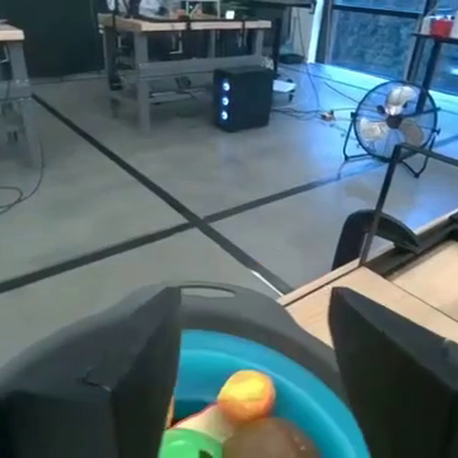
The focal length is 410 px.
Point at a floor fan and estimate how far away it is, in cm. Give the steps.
Pixel: (393, 118)
Edges: (350, 121), (437, 121)
Size in pixels = 437 - 350 = 87 px
Actual size ~ 58.6 cm
Distance from the camera = focal length * actual size / size in pixels = 410 * 58.6 / 87 = 276.2 cm
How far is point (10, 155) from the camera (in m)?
2.829
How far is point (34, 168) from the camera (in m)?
2.674
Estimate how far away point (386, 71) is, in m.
4.505
